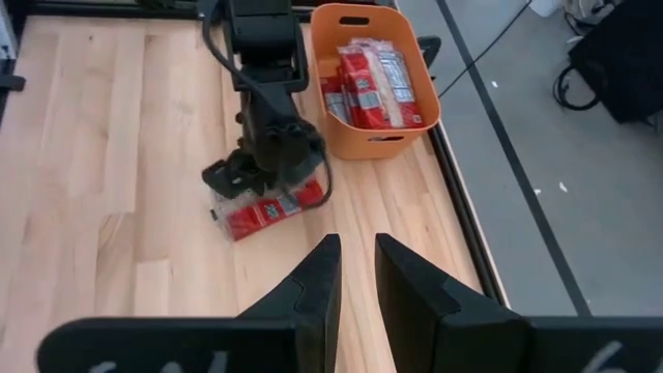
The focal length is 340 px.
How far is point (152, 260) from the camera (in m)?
0.485
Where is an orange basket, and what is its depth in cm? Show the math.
Position in the image: (342, 22)
Opposite edges: (316, 88), (426, 68)
Size in the image = √((426 - 316)² + (88 - 68)²) = 112 px
Actual size ≈ 20.7 cm
Distance = focal length × actual size / size in the image = 340 × 20.7 / 112 = 62.8 cm
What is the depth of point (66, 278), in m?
0.454
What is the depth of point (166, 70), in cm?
63.0
